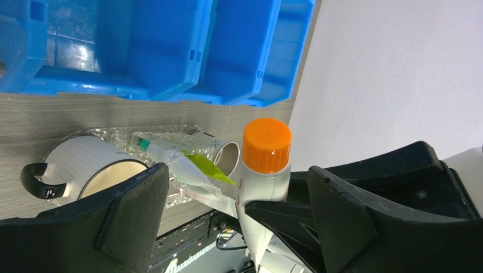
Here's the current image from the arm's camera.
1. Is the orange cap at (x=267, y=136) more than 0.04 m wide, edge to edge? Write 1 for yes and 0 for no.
0
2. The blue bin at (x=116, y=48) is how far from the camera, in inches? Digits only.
12.2
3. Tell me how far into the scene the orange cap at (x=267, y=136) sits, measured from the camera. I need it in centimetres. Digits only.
13.1
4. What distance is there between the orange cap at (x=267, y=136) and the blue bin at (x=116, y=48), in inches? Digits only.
10.8
